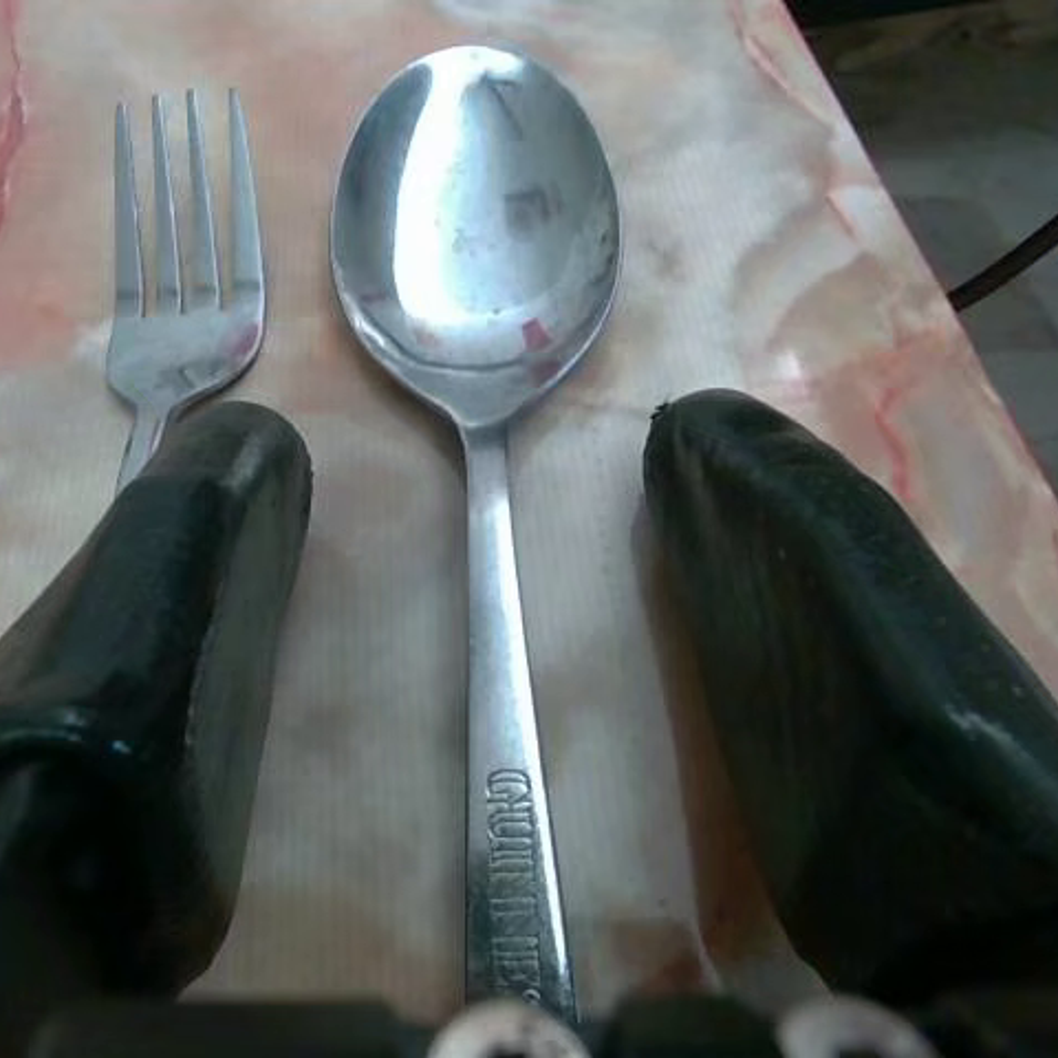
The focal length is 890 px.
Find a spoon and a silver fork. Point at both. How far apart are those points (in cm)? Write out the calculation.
Spoon: pixel (474, 225), depth ≈ 12.0 cm
Silver fork: pixel (179, 347), depth ≈ 12.9 cm
Difference across the image ≈ 4.5 cm
Depth difference = 12.9 - 12.0 = 0.9 cm
Straight-line distance = sqrt(difference across the image^2 + depth difference^2) = sqrt(4.5^2 + 0.9^2) = 4.6 cm
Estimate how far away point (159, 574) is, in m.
0.064
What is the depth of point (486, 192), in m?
0.120
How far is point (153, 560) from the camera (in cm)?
6.5
